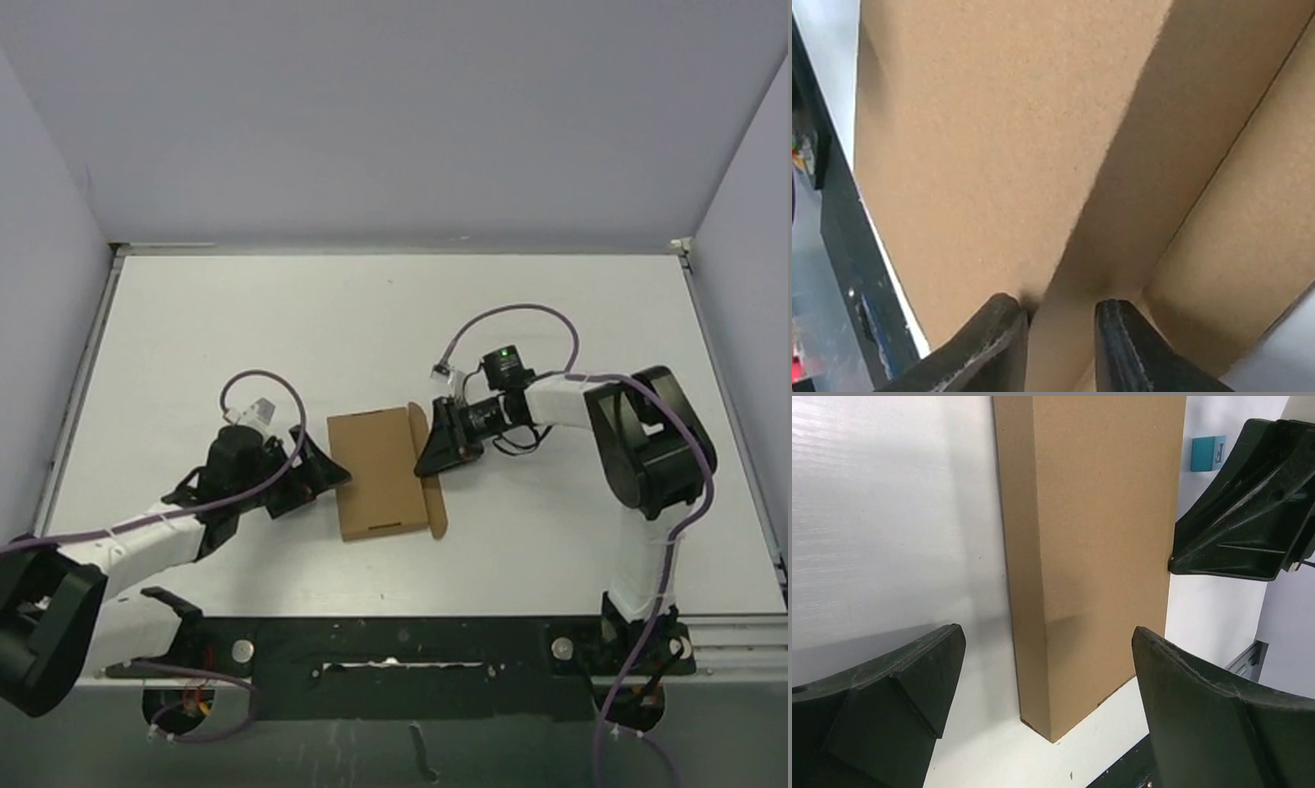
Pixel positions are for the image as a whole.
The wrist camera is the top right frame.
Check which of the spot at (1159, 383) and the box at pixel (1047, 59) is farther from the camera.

The box at pixel (1047, 59)

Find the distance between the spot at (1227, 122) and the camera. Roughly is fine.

12 cm

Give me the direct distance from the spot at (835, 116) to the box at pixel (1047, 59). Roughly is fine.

32 cm

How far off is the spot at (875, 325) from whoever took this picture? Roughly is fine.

41 cm

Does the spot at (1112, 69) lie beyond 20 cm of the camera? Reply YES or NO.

NO

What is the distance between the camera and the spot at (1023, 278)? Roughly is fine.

15 cm

